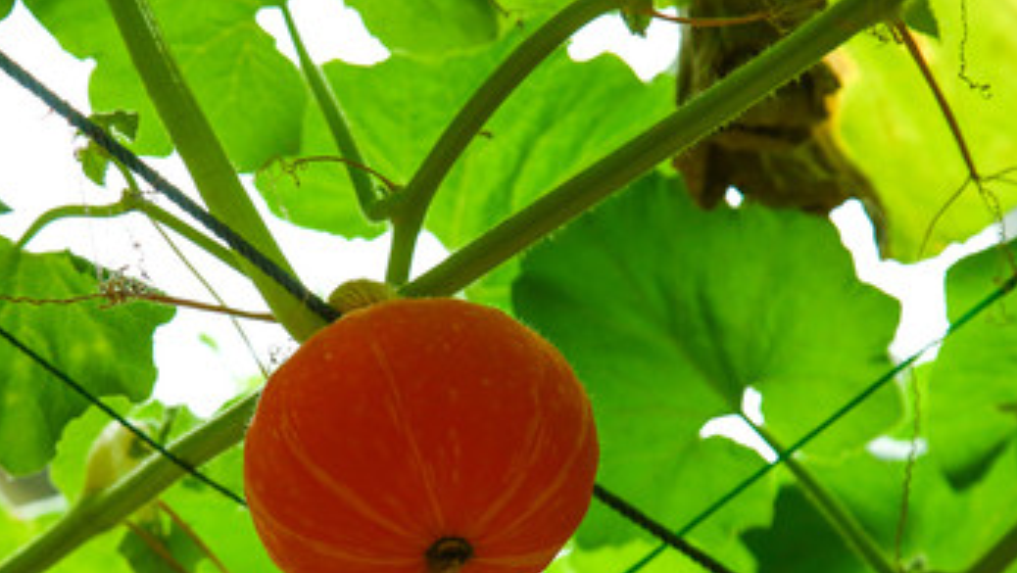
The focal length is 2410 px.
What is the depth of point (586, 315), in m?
1.210
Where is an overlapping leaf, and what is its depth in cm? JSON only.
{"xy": [703, 336], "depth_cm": 121.8}
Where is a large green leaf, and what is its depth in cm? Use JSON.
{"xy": [489, 163], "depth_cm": 123.7}
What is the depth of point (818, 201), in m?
1.220
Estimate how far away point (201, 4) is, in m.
1.101
